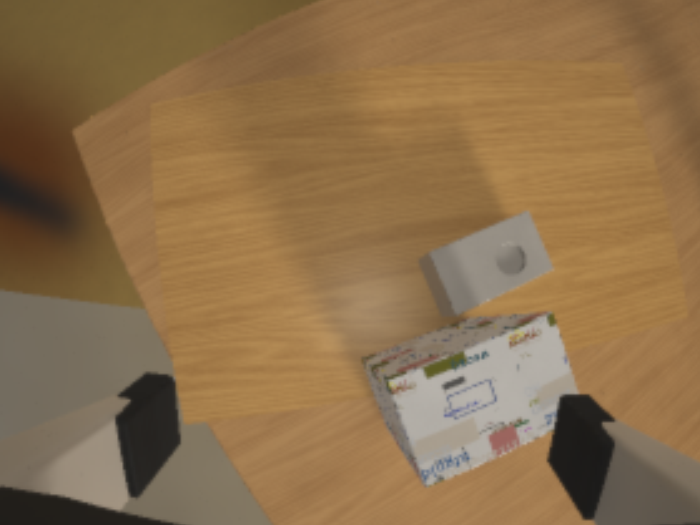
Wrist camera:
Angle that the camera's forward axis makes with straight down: 8°
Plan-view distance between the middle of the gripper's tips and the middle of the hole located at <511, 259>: 0.139 meters
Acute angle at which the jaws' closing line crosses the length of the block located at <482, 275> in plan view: 26°
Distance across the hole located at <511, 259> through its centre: 0.023 meters
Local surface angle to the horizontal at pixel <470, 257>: 0°
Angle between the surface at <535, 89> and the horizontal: 0°
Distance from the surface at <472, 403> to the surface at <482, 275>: 0.130 meters
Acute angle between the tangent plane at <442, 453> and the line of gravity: 90°
